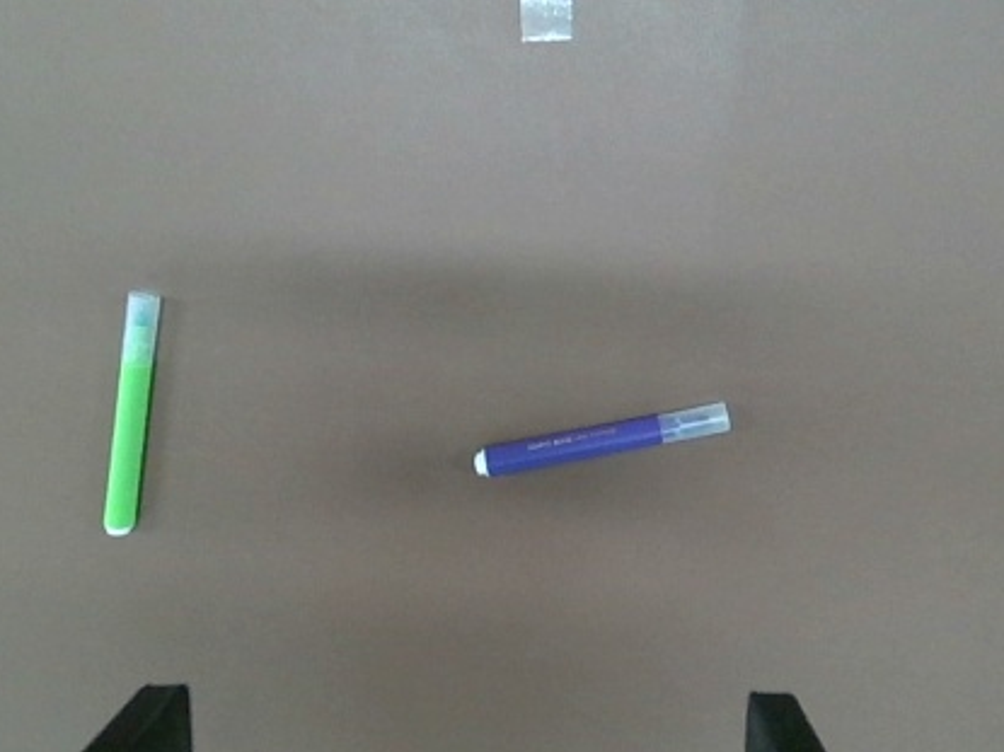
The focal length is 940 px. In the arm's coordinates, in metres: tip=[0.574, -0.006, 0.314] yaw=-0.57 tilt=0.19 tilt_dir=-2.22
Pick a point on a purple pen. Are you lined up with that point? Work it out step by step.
Purple pen: pixel (603, 441)
Spot straight below the gripper: (521, 301)
Gap right in the image: about 0.041 m
Gap up in the image: about -0.073 m
Image right, in the arm's axes = (cos(yaw), sin(yaw)) = (cos(-0.57), sin(-0.57)) = (0.842, -0.540)
Image up, in the arm's axes = (-sin(yaw), cos(yaw)) = (0.540, 0.842)
Move = gap right * image right + gap up * image up = 0.041 * (0.842, -0.540) + (-0.073) * (0.540, 0.842) = (-0.005, -0.084) m
Target = tip + move = (0.574, -0.006) + (-0.005, -0.084) = (0.569, -0.090) m
Length of the move = sqrt((-0.005)^2 + (-0.084)^2) = 0.084 m
Lined up (within 0.02 m)? 0.084 >= 0.02, so no
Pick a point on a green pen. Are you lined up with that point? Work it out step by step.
Green pen: pixel (127, 414)
Spot straight below the gripper: (521, 301)
Gap right in the image: about -0.209 m
Gap up in the image: about -0.056 m
Image right, in the arm's axes = (cos(yaw), sin(yaw)) = (cos(-0.57), sin(-0.57)) = (0.842, -0.540)
Image up, in the arm's axes = (-sin(yaw), cos(yaw)) = (0.540, 0.842)
Move = gap right * image right + gap up * image up = -0.209 * (0.842, -0.540) + (-0.056) * (0.540, 0.842) = (-0.206, 0.066) m
Target = tip + move = (0.574, -0.006) + (-0.206, 0.066) = (0.368, 0.060) m
Length of the move = sqrt((-0.206)^2 + 0.066^2) = 0.216 m
Lined up (within 0.02 m)? 0.216 >= 0.02, so no
